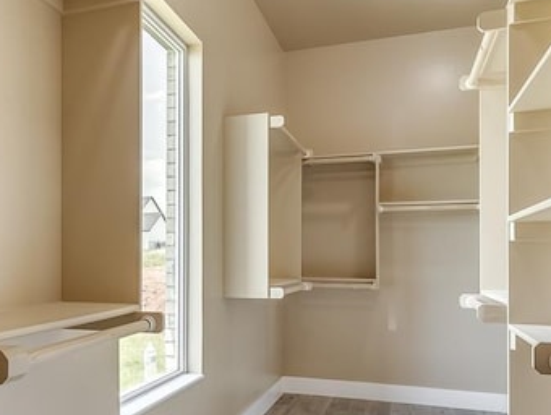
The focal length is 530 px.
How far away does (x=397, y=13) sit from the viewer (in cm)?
385

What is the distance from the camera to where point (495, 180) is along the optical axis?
266 cm

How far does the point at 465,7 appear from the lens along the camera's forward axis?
3.80 m

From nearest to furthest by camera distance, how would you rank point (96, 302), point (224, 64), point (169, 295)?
point (96, 302) < point (169, 295) < point (224, 64)

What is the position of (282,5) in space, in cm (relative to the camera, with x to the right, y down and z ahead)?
(3, -133, 365)

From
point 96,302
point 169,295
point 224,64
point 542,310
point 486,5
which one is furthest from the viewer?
point 486,5

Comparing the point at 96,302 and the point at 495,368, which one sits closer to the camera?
the point at 96,302

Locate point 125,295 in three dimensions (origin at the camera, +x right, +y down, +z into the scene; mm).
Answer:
(-387, 228, 1323)

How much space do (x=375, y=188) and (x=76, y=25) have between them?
301 centimetres

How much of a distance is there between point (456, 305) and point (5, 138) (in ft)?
11.6

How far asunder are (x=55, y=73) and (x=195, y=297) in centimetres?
137

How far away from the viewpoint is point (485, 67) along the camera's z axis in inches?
104

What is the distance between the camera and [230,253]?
2845mm

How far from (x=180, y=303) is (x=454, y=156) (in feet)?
8.01

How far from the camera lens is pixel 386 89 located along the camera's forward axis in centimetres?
424

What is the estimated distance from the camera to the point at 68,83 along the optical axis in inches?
55.0

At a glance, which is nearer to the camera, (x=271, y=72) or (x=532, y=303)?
(x=532, y=303)

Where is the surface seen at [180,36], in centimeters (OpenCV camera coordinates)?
(-45, -79, 247)

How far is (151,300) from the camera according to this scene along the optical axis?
7.23 ft

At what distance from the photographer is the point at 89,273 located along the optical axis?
134 centimetres

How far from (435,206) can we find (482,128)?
1.10 meters

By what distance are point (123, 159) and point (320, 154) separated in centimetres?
304
